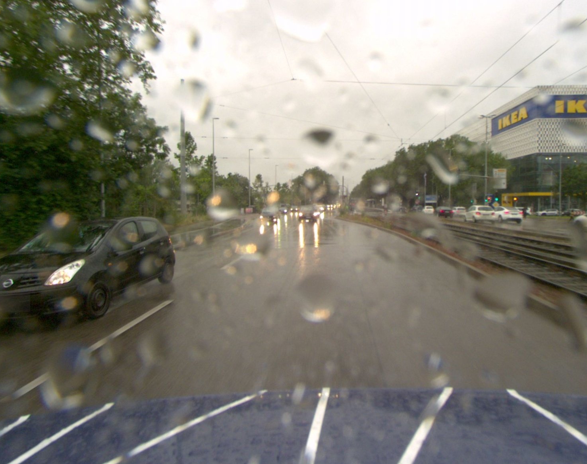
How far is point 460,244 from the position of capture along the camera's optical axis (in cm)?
1686

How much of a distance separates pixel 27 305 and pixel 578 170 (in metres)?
89.9

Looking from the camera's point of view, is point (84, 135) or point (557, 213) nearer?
point (84, 135)

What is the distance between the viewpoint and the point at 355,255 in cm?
1180

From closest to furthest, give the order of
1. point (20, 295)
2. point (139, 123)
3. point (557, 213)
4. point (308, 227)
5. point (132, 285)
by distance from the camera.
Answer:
point (20, 295), point (132, 285), point (139, 123), point (308, 227), point (557, 213)

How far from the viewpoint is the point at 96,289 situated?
5.77 meters

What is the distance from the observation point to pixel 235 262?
11.2 meters

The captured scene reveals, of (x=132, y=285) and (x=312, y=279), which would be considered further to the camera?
(x=312, y=279)

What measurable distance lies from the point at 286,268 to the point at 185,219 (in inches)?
846

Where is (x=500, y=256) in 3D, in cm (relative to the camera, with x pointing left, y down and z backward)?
(-745, 86, -1235)

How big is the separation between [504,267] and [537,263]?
1315mm

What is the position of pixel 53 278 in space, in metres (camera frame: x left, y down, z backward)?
(3.17, 0.60, -5.23)

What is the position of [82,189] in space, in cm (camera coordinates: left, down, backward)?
(801, -168, -1468)

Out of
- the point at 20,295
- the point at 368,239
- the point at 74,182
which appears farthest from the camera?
the point at 368,239

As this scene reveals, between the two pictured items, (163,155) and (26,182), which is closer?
(26,182)

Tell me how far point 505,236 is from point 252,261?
17.0 metres

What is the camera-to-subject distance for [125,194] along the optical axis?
1987 centimetres

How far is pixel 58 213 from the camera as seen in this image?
14328 millimetres

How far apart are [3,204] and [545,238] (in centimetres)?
2210

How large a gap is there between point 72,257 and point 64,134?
9.76 metres

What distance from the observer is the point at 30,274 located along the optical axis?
5.12 meters

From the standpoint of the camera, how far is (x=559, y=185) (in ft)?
226

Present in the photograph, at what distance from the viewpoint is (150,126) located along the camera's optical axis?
1937cm
